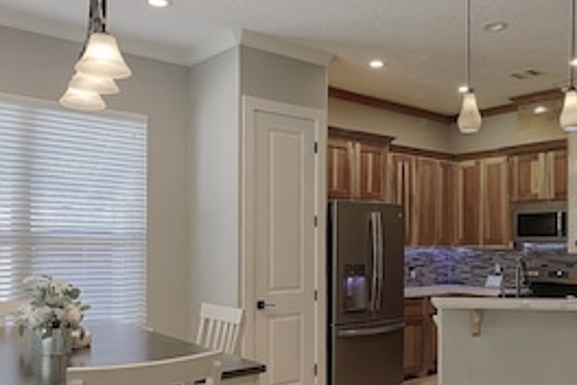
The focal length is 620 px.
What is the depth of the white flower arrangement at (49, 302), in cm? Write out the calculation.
Opposite edges: (19, 309), (89, 309)
True size ≈ 30.8 cm
Apparent size = 89 - 19 = 70 px
Depth = focal length × true size / apparent size = 620 × 30.8 / 70 = 272.8 cm
